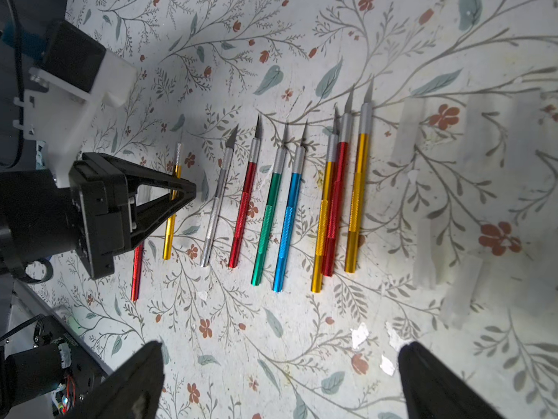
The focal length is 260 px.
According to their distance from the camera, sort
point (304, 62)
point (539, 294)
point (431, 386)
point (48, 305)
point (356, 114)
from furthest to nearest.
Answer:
1. point (48, 305)
2. point (304, 62)
3. point (356, 114)
4. point (539, 294)
5. point (431, 386)

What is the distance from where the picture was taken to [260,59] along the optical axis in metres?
0.25

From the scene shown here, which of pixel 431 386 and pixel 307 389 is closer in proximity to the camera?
pixel 431 386

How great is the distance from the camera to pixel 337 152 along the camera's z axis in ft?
0.64

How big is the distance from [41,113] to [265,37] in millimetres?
186

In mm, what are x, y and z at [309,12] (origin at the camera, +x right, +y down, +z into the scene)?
(27, -159, 222)

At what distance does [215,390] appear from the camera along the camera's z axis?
24.7 centimetres

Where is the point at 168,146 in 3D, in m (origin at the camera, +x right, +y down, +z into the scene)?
(-0.133, -0.071, 0.315)

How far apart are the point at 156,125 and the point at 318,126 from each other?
0.744ft

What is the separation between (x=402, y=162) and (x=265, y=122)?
0.13 meters

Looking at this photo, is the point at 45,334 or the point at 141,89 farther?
the point at 45,334

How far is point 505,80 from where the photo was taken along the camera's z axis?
147mm

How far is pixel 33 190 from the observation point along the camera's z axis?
169mm

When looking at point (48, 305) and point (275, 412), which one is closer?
point (275, 412)

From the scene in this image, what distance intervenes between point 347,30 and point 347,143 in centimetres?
8.7

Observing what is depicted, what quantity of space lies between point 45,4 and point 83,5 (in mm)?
136

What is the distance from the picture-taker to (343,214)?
19.3 centimetres

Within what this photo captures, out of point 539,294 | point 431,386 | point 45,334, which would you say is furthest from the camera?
point 45,334

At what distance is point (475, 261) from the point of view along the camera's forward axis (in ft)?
0.49

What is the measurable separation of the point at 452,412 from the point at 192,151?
28.8 cm

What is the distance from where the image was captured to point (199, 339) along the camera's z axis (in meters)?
0.26

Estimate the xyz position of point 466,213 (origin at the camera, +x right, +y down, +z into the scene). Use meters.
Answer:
(0.114, 0.002, 0.153)

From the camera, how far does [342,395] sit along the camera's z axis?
0.18 metres
